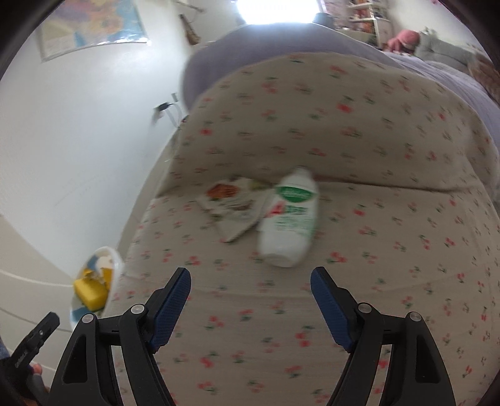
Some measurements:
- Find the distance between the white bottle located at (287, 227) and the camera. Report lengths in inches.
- 6.8 in
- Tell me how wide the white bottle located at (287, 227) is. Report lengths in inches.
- 1.9 in
